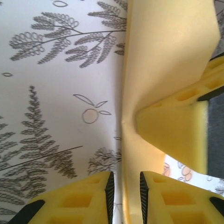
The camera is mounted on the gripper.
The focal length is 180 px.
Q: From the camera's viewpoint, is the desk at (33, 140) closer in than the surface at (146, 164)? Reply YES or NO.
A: YES
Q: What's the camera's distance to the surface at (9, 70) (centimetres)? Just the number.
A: 7.8
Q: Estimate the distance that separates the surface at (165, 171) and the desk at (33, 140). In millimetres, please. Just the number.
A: 87
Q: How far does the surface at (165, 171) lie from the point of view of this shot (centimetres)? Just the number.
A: 12.4
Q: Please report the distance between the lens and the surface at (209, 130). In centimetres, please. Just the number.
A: 7.0
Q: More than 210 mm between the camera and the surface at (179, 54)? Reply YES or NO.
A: NO
